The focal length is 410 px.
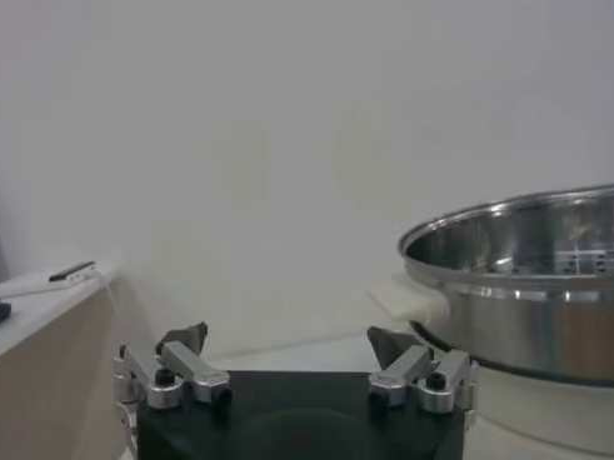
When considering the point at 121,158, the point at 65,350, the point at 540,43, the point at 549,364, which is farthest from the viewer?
the point at 65,350

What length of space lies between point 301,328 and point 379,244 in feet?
0.671

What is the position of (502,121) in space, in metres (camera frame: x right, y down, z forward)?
(0.302, -0.168, 0.663)

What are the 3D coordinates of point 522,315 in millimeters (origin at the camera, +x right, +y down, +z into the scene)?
(145, 58, 289)

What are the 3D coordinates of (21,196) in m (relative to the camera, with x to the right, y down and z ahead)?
(-0.526, -0.061, 0.714)

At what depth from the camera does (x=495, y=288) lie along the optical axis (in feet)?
0.976

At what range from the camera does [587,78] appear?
64.2 centimetres

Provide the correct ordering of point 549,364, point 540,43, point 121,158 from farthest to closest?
point 121,158 → point 540,43 → point 549,364

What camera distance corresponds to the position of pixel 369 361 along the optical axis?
0.648 meters

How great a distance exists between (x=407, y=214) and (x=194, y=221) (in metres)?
0.365

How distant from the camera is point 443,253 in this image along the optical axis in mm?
488

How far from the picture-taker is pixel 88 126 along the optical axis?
0.690 metres

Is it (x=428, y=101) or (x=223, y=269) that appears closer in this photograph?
(x=428, y=101)

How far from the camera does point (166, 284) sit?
0.736 meters

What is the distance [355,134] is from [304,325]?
1.130 ft

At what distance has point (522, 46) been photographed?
64.0 cm

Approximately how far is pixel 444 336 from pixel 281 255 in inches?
15.90

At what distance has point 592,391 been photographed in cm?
27.9

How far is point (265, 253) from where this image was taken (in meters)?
0.721

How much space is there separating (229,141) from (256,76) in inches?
4.50

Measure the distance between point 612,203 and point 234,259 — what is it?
53.1cm

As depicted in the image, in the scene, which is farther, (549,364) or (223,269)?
(223,269)

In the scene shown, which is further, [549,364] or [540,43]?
[540,43]
